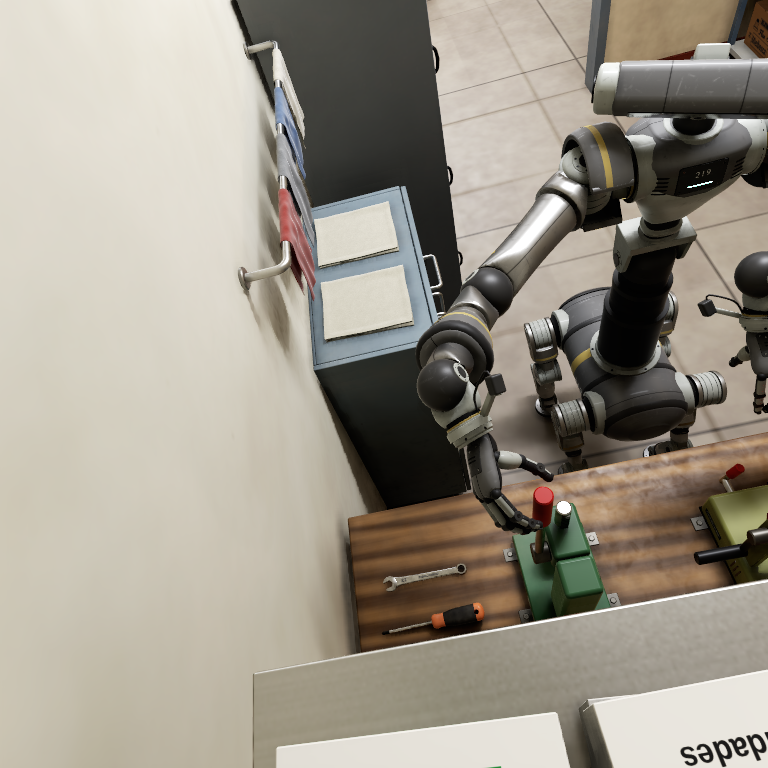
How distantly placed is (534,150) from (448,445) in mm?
2158

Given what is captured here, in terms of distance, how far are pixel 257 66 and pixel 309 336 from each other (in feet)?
2.487

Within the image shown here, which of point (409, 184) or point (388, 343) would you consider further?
point (409, 184)

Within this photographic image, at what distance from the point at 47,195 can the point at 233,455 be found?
14.98 inches

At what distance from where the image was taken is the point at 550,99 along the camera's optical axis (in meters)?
3.400

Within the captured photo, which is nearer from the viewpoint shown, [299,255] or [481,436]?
[481,436]

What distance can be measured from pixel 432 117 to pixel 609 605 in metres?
1.375

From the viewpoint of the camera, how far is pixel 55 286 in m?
0.457

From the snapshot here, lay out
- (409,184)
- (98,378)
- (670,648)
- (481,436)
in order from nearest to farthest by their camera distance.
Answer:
(670,648) < (98,378) < (481,436) < (409,184)

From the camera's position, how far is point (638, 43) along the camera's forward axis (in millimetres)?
3149

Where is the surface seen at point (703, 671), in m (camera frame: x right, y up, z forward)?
(0.206, -0.185, 0.366)

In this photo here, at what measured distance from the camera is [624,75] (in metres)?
0.967

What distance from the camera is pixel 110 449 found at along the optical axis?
481mm

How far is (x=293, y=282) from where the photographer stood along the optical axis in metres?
1.360

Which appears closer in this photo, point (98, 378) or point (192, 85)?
point (98, 378)

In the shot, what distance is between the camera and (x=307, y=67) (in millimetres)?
1511

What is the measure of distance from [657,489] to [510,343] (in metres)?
1.394

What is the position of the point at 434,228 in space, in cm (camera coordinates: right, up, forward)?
(17.9, 55.2, 201.4)

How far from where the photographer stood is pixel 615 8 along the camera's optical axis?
298.3 cm

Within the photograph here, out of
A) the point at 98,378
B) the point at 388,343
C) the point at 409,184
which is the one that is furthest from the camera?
the point at 409,184

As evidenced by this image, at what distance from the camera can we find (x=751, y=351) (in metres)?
0.935

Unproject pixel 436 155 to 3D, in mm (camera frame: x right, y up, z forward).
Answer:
(164, 715, 1777)

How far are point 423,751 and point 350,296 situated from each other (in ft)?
4.109
